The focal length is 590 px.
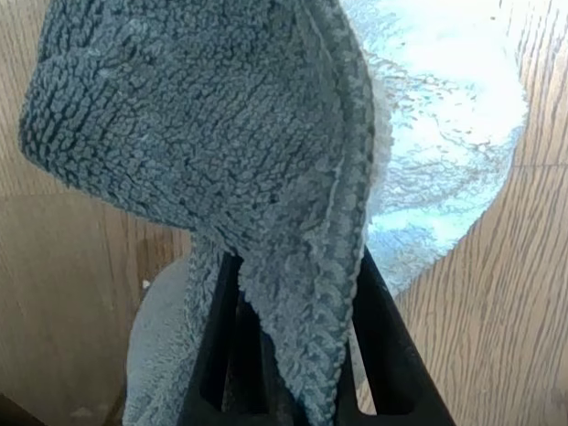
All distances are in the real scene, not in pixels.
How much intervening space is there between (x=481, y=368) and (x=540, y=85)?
0.841 ft

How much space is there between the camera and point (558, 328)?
54.2 cm

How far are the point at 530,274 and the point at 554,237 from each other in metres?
0.038

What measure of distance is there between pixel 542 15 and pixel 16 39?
0.386m

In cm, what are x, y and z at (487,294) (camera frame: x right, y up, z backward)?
(17.7, -7.2, -52.3)

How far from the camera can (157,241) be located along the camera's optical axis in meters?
0.496

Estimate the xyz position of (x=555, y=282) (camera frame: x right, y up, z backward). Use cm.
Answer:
(23.5, -6.2, -52.4)

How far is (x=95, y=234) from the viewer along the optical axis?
0.490 meters

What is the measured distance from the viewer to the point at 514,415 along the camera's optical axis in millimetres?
573

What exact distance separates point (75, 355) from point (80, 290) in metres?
0.069

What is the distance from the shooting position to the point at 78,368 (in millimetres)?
534

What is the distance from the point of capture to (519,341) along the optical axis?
543 millimetres

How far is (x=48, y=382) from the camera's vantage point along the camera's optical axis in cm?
53.7

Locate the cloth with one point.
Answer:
[224, 102]

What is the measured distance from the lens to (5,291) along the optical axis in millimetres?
503
